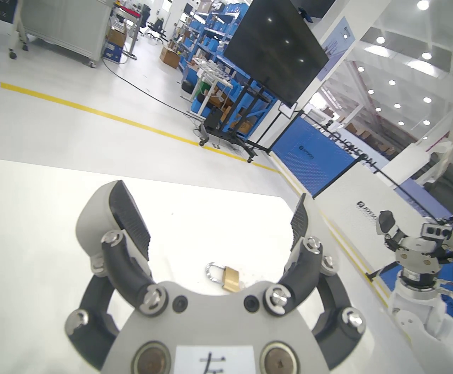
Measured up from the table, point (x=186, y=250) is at 0 mm.
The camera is 298 mm above the table.
